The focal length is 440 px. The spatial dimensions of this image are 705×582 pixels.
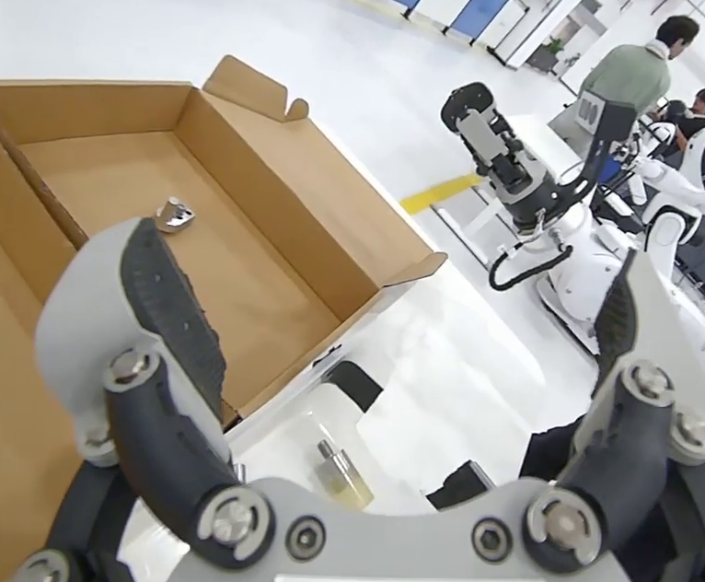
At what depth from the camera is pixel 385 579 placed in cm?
5.9

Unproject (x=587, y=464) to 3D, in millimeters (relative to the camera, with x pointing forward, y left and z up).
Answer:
(70, -38, -28)

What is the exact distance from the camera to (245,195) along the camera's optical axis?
1.627ft

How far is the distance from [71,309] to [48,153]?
40.3cm

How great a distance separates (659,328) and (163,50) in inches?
81.63

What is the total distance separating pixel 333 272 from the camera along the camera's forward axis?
47.9 cm

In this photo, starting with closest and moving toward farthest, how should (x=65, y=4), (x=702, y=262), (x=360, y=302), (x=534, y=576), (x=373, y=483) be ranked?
(x=534, y=576) < (x=373, y=483) < (x=360, y=302) < (x=65, y=4) < (x=702, y=262)

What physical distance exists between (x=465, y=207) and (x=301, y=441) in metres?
2.41

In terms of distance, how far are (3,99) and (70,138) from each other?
0.265 feet

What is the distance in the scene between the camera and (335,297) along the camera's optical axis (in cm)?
48.6

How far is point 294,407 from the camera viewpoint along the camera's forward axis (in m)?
0.40

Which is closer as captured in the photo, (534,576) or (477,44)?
(534,576)

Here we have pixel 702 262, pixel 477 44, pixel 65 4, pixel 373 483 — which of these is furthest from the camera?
pixel 477 44

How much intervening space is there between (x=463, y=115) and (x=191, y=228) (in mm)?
291

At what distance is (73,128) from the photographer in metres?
0.41

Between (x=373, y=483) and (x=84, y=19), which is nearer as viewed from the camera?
(x=373, y=483)

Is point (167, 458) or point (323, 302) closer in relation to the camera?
point (167, 458)

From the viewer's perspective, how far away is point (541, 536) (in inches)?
2.35

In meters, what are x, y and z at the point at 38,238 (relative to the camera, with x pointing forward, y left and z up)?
(0.313, 0.215, 0.036)

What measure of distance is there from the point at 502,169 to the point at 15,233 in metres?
0.39

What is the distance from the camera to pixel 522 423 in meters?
0.59

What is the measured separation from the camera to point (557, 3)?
4.79 meters

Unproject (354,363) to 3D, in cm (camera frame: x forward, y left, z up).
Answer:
(37.5, -0.3, -5.9)
